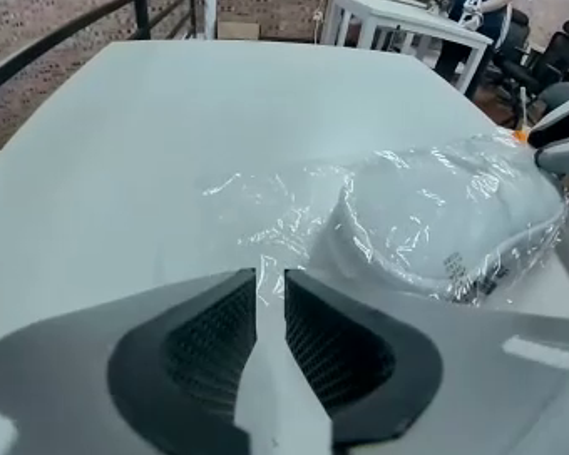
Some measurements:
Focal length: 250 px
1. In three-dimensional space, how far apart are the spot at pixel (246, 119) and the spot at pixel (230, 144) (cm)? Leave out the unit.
4.3
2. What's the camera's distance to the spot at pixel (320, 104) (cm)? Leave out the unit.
26.7
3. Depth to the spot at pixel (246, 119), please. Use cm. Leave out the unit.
23.3
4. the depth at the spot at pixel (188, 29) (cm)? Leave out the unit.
182.9
